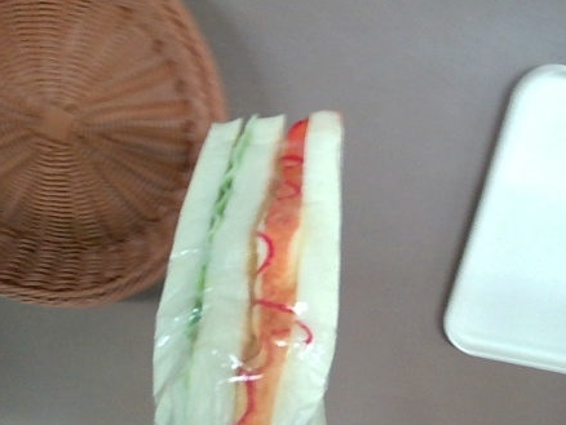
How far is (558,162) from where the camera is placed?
1.383 feet

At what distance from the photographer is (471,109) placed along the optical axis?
1.378ft

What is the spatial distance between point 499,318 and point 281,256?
0.393m

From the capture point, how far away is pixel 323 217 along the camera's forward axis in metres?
0.141

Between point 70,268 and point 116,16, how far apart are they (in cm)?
21.6

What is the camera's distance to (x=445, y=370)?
48.0 cm

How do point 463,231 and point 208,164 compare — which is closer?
point 208,164

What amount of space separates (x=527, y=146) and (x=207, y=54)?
27.6cm

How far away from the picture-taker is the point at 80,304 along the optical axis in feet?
1.414

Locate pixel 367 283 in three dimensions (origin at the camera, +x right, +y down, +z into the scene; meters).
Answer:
(0.080, 0.067, 0.465)

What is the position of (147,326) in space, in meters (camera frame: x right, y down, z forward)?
(-0.131, 0.111, 0.493)

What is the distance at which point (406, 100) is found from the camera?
1.388 ft

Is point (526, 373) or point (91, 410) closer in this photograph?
point (526, 373)

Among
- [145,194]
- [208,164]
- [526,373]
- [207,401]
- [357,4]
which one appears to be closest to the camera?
[207,401]

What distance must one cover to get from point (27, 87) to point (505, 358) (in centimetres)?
49.3

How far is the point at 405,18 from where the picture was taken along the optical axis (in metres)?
0.408

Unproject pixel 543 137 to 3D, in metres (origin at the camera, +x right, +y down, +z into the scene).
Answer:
(0.223, -0.064, 0.418)

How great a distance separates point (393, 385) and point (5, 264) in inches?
14.71

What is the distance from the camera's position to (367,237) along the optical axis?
1.490 ft

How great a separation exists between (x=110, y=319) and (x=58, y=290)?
0.247 ft

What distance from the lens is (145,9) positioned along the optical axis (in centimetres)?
38.8

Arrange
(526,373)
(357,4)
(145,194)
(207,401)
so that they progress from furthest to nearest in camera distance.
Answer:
(526,373) > (145,194) > (357,4) > (207,401)

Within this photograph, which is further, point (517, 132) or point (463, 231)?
point (463, 231)
